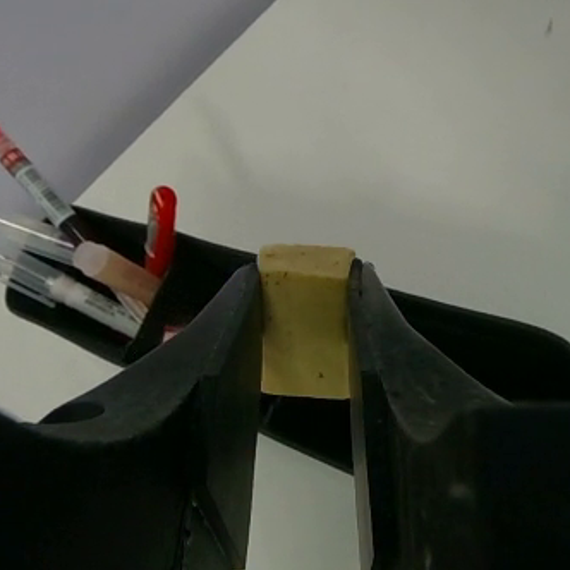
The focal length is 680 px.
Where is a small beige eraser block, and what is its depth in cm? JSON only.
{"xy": [303, 278], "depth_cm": 13.9}
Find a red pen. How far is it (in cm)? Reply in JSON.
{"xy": [162, 201], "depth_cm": 22.1}
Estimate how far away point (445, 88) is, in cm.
34.7
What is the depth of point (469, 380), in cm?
8.7
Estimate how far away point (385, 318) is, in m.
0.110
